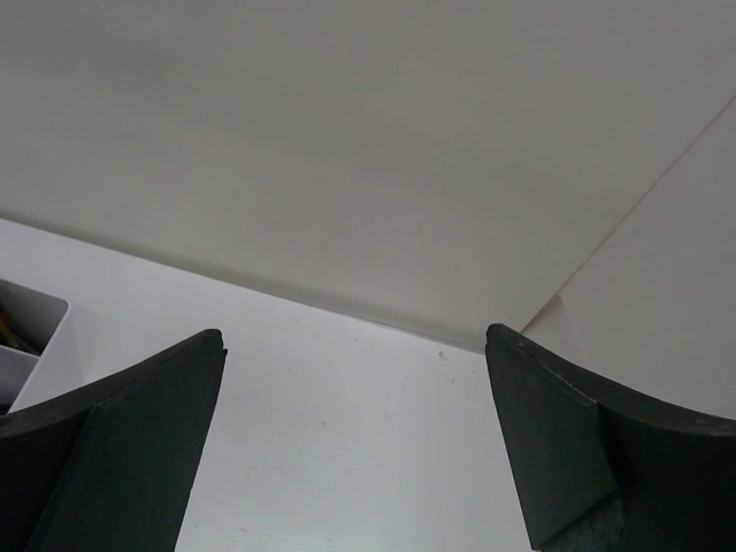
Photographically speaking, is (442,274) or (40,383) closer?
(40,383)

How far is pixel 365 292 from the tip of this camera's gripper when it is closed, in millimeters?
495

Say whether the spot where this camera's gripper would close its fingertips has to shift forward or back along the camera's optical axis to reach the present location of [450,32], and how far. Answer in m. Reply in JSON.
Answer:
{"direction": "forward", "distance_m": 0.249}

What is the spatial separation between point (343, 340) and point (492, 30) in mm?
404

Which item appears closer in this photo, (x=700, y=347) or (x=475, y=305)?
(x=700, y=347)

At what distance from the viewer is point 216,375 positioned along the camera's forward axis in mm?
141

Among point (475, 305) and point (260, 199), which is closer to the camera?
point (260, 199)

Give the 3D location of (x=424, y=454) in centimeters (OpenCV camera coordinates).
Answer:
(6.6, 21.1, 54.5)

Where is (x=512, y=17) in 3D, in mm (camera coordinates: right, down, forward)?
(122, -224, 386)

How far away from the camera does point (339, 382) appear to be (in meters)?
0.576

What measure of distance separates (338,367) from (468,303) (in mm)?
204

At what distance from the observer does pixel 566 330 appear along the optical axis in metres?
0.590

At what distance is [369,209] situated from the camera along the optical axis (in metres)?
0.541

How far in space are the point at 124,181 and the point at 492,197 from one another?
431 mm

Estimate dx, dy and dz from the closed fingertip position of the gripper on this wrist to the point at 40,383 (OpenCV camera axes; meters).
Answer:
(-0.273, 0.069, 0.230)

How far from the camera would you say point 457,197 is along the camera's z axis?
0.519 metres

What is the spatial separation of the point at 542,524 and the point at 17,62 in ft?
1.904

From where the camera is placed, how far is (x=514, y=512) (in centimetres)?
53.0

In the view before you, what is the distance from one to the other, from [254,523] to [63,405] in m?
0.415

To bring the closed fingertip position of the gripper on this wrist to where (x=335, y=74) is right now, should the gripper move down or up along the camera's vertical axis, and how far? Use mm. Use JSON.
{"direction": "up", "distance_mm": 214}

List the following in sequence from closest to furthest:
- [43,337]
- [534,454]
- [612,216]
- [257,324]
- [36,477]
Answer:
[36,477], [534,454], [43,337], [612,216], [257,324]

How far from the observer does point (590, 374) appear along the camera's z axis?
9.9cm

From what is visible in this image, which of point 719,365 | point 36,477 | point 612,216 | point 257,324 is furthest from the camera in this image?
point 257,324

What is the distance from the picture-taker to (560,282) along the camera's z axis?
604 mm

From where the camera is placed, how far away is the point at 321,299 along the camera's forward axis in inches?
26.01

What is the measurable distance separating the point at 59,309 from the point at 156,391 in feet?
1.207

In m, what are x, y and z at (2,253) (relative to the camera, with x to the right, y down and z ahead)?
(-0.449, -0.031, 0.548)
